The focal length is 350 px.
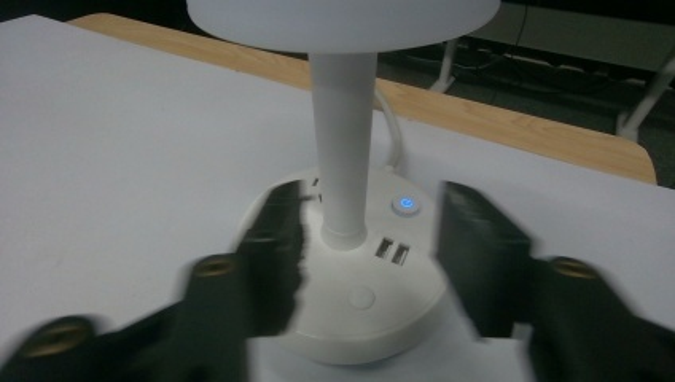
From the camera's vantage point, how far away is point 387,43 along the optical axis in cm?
7.5

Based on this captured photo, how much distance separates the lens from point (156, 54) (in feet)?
1.365

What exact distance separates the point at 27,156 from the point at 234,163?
0.555 ft

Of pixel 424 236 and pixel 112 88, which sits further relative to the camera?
pixel 112 88

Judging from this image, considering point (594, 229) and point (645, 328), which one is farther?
point (594, 229)

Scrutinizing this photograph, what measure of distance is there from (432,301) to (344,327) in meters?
0.042

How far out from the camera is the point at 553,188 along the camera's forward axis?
251 mm

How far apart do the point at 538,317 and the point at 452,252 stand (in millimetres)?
28

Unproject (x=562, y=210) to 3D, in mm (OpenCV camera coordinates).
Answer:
(155, 14, 236)

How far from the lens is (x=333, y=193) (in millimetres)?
153

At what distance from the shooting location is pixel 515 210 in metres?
0.236

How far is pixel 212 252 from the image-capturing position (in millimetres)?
209

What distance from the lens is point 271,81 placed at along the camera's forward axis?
367 millimetres

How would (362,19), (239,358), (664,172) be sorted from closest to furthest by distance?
1. (239,358)
2. (362,19)
3. (664,172)

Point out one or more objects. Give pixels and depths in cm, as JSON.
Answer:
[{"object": "straight white stem", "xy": [343, 152], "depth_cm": 13.5}, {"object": "plain round button", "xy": [360, 296], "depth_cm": 15.6}]

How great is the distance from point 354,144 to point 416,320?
0.082 m

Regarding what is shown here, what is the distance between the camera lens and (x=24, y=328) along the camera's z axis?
0.176 meters

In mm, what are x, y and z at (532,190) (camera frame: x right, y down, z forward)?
(142, 0, 250)
